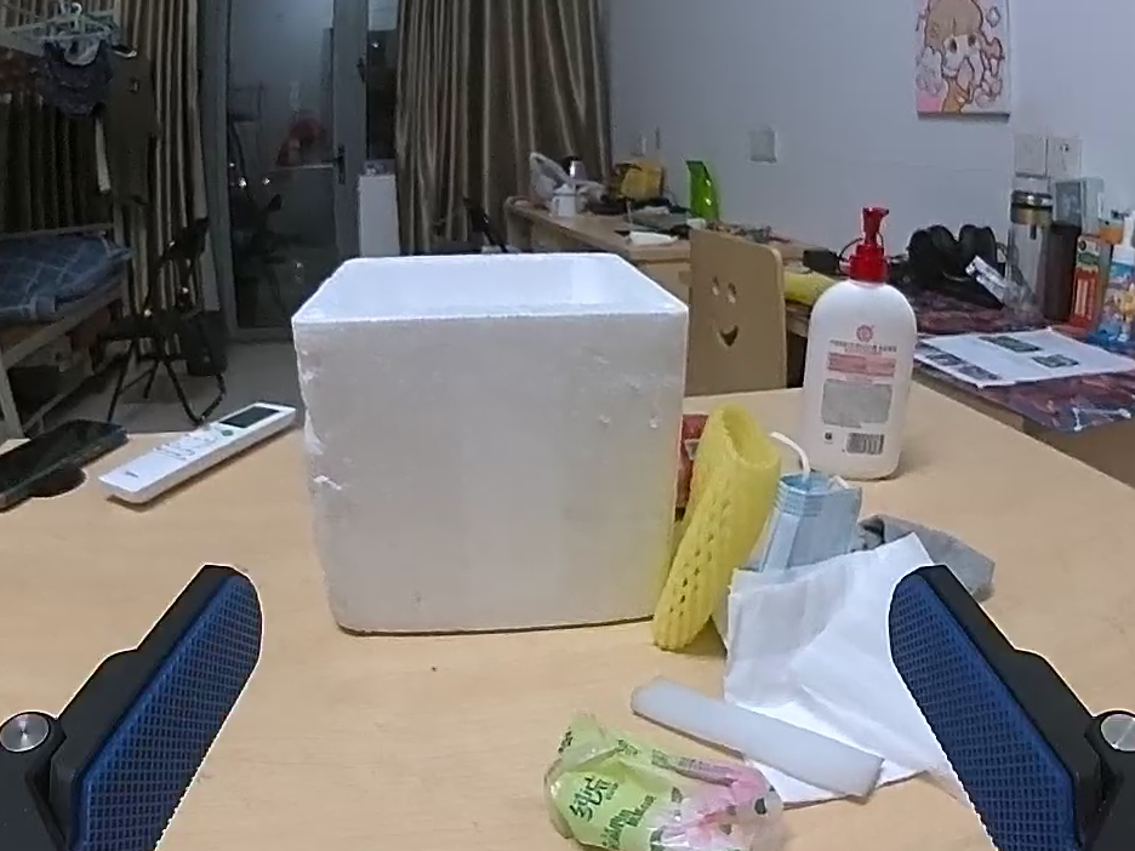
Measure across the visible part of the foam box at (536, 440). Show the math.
Physical span ≈ 16.5 cm
Edges: (307, 449), (678, 435)
Apparent span = √((678 - 307)² + (449 - 435)²) = 371 px
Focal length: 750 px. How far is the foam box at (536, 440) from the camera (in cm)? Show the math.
Distance = focal length × physical span / apparent span = 750 × 16.5 / 371 = 33.4 cm
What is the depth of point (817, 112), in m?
1.92
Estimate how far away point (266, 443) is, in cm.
57.5
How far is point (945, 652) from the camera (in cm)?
8.7
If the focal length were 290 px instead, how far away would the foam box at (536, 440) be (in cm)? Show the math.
Distance = focal length × physical span / apparent span = 290 × 16.5 / 371 = 12.9 cm
